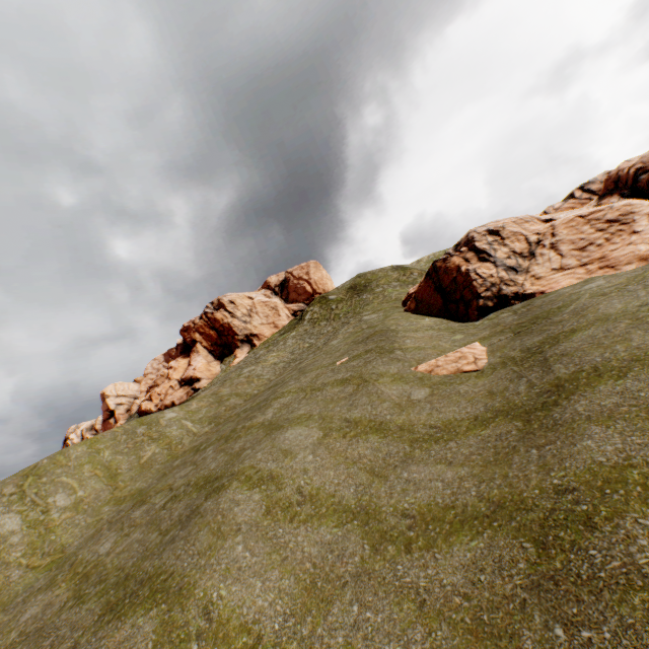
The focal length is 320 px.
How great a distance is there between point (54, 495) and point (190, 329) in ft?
125

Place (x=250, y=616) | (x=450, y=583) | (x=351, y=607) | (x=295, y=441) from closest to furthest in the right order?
(x=450, y=583)
(x=351, y=607)
(x=250, y=616)
(x=295, y=441)

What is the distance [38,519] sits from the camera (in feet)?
48.0

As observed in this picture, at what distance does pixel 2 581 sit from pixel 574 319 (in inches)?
883

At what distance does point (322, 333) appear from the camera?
36.2m

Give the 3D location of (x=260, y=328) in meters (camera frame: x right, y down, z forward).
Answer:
(-9.91, 0.55, 49.94)

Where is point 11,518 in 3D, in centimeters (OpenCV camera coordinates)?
(-1402, 871, 1455)

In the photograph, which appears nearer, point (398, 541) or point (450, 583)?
point (450, 583)

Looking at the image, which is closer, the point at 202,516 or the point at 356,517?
the point at 356,517

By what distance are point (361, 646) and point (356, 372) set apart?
11.4 metres

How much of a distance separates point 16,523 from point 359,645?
17.5 metres

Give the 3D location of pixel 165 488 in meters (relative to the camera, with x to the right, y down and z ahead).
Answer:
(-6.77, 6.98, 13.84)

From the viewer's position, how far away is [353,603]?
5504 millimetres

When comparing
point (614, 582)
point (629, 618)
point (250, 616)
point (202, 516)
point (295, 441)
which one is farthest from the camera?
point (295, 441)

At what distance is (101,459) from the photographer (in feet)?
61.1

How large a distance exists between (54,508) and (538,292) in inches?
1007

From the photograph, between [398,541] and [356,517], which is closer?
[398,541]

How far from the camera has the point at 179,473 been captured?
1479cm

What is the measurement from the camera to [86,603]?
27.9ft

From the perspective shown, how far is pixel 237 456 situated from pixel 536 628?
1056 cm

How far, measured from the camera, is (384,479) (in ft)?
27.6

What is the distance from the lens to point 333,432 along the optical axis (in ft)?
36.9

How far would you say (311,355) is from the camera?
27.7 metres
